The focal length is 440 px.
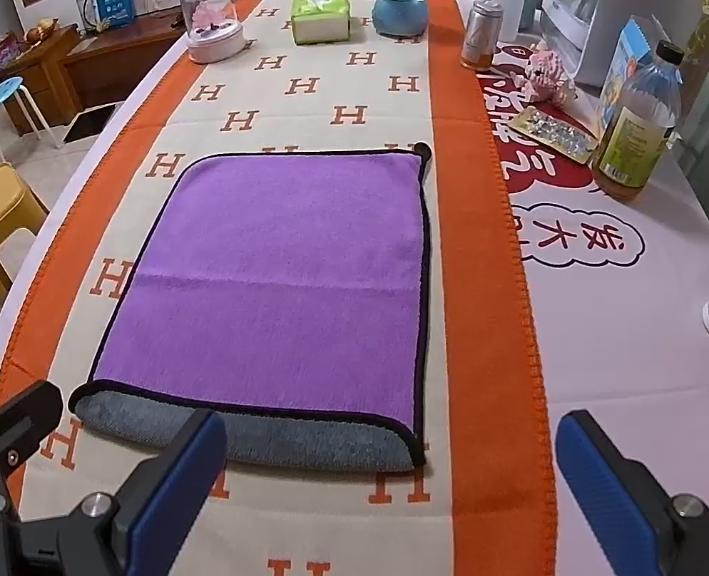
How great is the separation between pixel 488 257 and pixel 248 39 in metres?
0.63

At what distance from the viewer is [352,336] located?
1.166 ft

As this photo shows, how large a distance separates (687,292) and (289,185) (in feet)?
1.48

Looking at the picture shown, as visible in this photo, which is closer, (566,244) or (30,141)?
(566,244)

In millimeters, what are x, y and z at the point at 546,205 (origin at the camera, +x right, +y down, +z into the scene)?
(209, -91, 441)

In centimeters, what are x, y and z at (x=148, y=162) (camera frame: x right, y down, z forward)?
(-27.0, -16.2, 50.8)

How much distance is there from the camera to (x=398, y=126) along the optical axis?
0.52 metres

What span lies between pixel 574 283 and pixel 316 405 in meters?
0.27

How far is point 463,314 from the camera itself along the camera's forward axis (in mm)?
367

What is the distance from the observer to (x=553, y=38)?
0.64 meters

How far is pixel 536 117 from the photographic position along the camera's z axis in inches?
20.73

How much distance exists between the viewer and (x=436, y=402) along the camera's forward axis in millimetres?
324

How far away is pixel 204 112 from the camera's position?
56.4 cm

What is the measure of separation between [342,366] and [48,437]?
28.2cm

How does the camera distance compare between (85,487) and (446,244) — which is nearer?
(85,487)

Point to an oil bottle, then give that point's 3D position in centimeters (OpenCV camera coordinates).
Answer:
(635, 125), at (29.2, -17.3, 36.7)

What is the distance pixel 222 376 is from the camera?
33.8 cm

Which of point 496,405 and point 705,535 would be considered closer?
point 705,535
